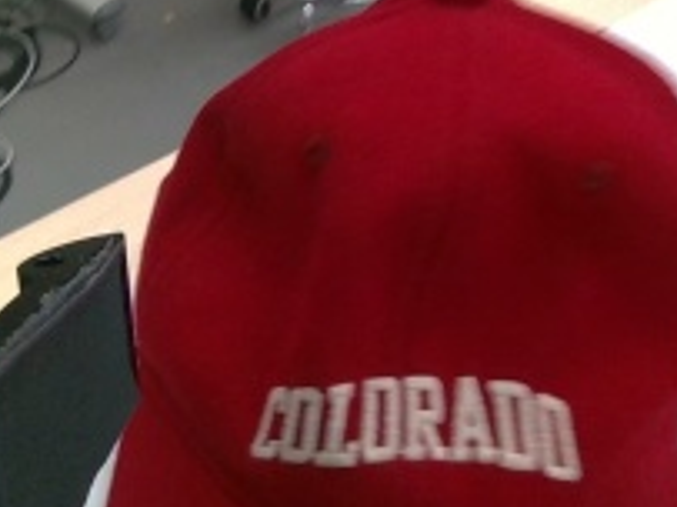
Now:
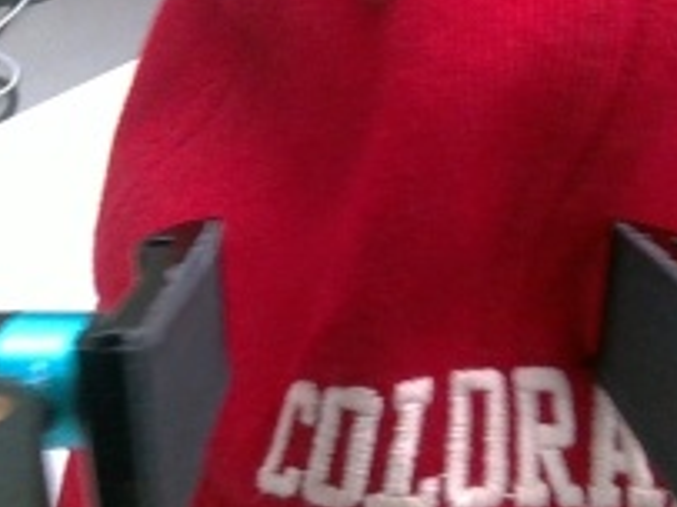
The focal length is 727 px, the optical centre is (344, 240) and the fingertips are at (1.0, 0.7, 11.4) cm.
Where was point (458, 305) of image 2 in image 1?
[366, 340]
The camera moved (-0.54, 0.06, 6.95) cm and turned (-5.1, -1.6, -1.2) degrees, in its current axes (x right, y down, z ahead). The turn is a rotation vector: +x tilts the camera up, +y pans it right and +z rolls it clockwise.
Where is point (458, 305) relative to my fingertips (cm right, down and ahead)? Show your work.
In image 1: (366, 340)
Lens distortion: small
Without the rotation = (366, 340) rotated by (5.1, 1.6, 1.2) degrees = (385, 275)
Parallax in x = 385 − 458 = -73 px
Pixels from centre = 385 − 344 = 41 px
Depth = (focal length × move right − pixels from centre × move ahead) / parallax = (727 × (-0.54) − 41 × 6.95) / (-73) = (-392.58 − 284.95) / (-73) = -677.53 / (-73) = 9.3 cm
Right of the camera = (x − centre x) × depth / focal length = (458 − 344) × 9.3 / 727 = 1.5 cm
Down from the camera = (y − centre y) × depth / focal length = (305 − 240) × 9.3 / 727 = 0.8 cm
Offset = (right, down, depth) − fingertips = (1.5, 0.8, 9.3) − (1.0, 0.7, 11.4) = (0.5, 0.1, -2.1) cm
Between the fingers? yes
